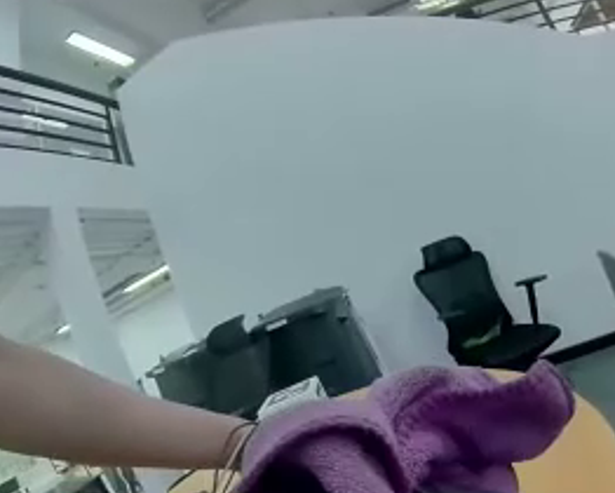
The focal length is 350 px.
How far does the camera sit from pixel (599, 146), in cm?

It's 186.8 centimeters away.

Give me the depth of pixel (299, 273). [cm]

Close to 257.3 centimeters.

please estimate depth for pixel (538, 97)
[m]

Pixel (538, 97) sits about 2.017 meters away.

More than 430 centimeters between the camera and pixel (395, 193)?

No

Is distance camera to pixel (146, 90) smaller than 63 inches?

No

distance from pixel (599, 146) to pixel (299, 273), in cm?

Roughly 228.5 centimeters in a straight line.

